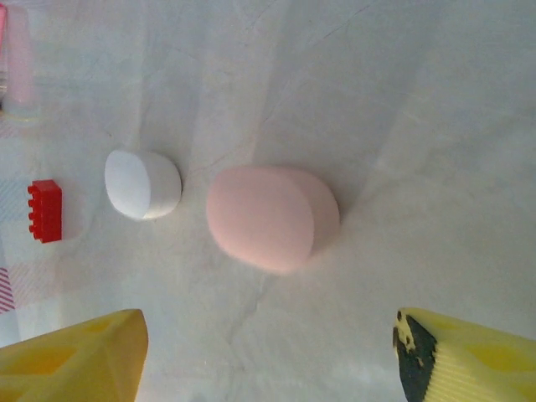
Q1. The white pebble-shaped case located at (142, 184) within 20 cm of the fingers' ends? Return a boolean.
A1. True

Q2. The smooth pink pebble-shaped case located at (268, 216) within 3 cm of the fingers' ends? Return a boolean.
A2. False

